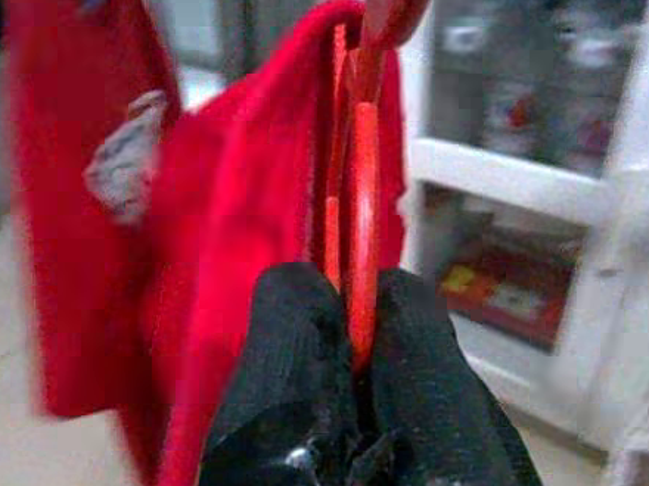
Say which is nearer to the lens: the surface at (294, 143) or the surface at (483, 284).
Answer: That's the surface at (294, 143).
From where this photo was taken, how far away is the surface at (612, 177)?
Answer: Looks like 0.699 m.
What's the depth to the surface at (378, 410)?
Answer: Close to 0.068 m.
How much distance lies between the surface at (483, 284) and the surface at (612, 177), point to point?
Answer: The distance is about 0.413 m.
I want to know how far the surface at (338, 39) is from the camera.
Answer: Looks like 0.141 m.
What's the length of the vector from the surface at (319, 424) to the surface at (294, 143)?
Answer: The distance is about 0.088 m.
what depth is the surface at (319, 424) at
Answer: It's about 0.061 m away.
